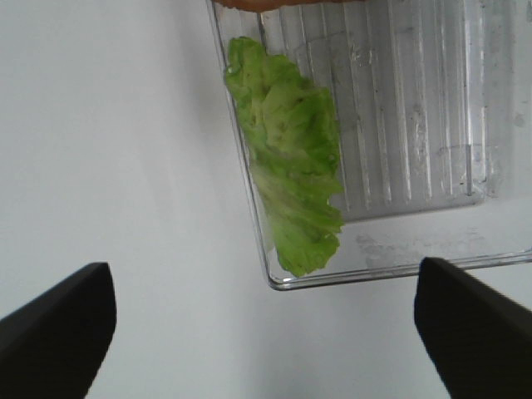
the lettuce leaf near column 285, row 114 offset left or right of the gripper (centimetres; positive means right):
1.2
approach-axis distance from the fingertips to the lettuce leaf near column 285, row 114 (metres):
0.104
